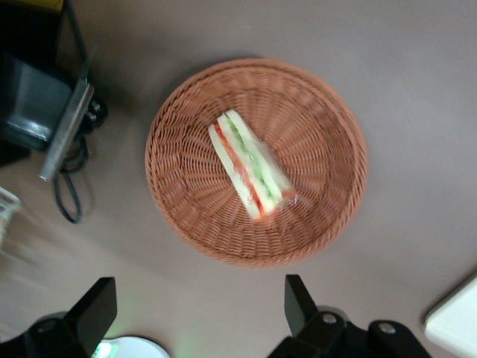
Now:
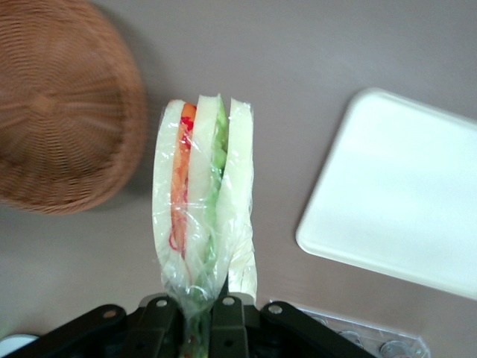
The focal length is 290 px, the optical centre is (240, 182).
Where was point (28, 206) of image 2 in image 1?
[214, 254]
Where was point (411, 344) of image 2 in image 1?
out of view
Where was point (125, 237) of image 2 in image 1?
[269, 285]
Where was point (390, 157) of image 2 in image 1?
out of view
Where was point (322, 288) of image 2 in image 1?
out of view
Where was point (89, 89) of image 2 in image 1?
[301, 165]
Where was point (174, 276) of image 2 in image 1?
moved
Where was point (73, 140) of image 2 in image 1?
hidden
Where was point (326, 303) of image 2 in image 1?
out of view
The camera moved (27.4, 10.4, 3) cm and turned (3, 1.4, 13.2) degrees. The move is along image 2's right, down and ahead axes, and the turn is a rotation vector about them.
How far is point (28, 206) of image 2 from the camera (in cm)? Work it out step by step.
Same point in image 1: (214, 254)
Lens distortion: small
With the camera's turn undone = (214, 254) rotated by (-3, -1.4, -13.2) degrees = (226, 275)
Disparity in x = 226 − 28 = 198 px
Pixels from centre = 226 − 240 = -14 px
Depth = (focal length × move right − pixels from centre × move ahead) / disparity = (290 × 27.4 − (-14) × 3) / 198 = (7946 − (-42)) / 198 = 7988 / 198 = 40.3 cm
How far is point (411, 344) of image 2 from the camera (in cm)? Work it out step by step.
Same point in image 1: out of view, so can't triangulate
Depth by eye ≈ 53.8 cm
